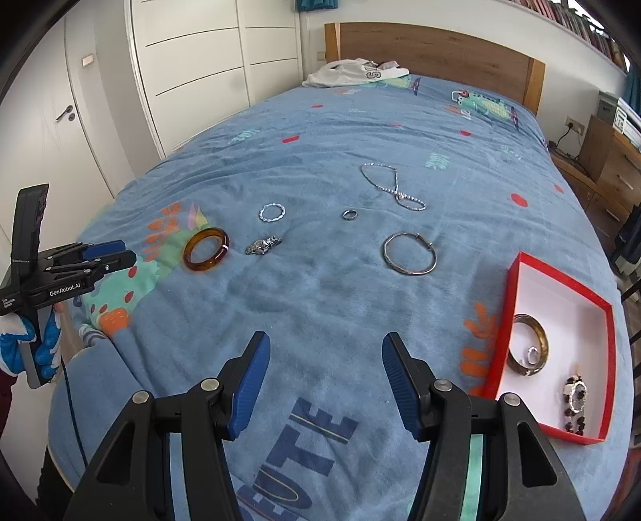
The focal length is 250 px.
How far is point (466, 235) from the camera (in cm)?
31.4
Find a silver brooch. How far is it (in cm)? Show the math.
Location: (261, 247)
Edge pixels: (245, 252), (281, 240)
Apparent span = √((281 − 245)² + (252 − 240)²) = 38 px
Physical span ≈ 5.3 cm
Distance = focal length × physical span ÷ apparent span = 250 × 5.3 ÷ 38 = 34.9 cm
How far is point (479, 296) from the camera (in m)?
0.250
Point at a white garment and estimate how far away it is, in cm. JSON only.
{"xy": [341, 73], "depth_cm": 109.7}
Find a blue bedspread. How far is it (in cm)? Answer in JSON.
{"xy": [325, 444], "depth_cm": 18.0}
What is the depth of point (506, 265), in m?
0.276
